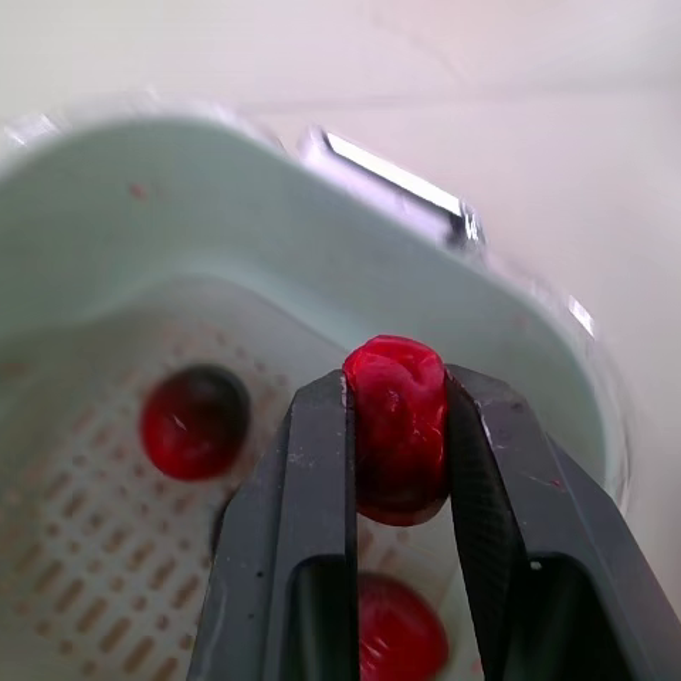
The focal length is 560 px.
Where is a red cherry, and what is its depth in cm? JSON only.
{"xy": [182, 443], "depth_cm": 16.1}
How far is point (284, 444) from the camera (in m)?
0.073
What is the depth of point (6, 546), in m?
0.156
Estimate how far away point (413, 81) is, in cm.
24.7
